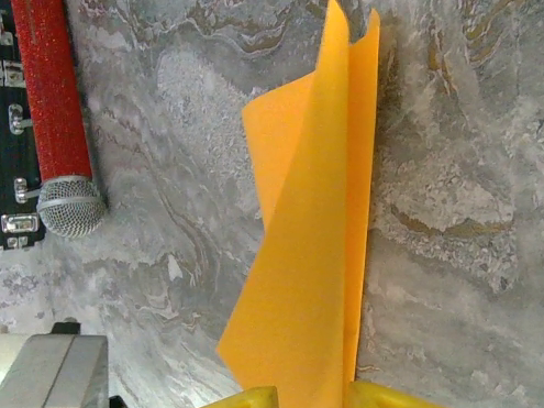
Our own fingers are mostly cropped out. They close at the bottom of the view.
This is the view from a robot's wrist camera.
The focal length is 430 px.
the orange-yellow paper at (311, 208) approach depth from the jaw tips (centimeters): 7.4
